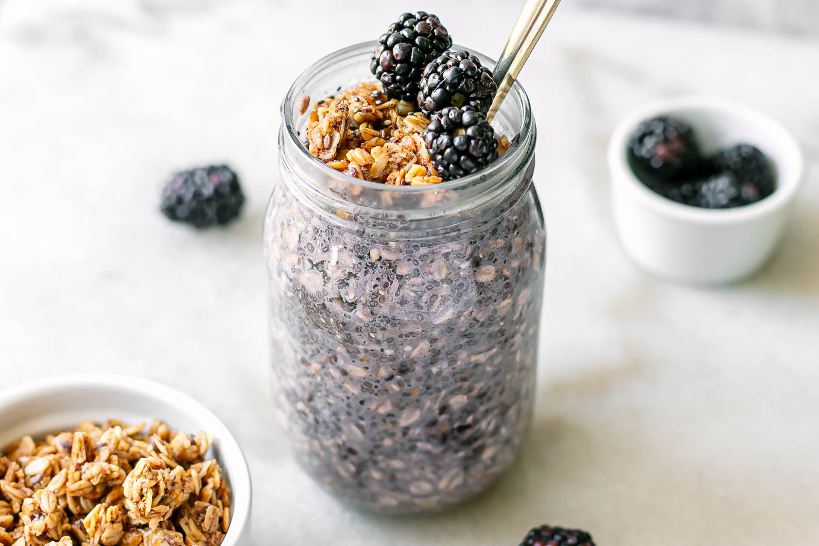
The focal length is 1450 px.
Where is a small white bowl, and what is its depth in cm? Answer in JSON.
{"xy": [698, 227], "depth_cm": 51.8}
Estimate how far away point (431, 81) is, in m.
0.384
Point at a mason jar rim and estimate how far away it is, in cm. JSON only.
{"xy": [460, 182], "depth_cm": 37.6}
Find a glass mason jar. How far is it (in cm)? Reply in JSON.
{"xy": [401, 313], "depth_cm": 39.7}
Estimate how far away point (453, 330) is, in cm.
40.4
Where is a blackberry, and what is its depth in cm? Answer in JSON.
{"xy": [407, 52], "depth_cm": 39.2}
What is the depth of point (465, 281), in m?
0.397
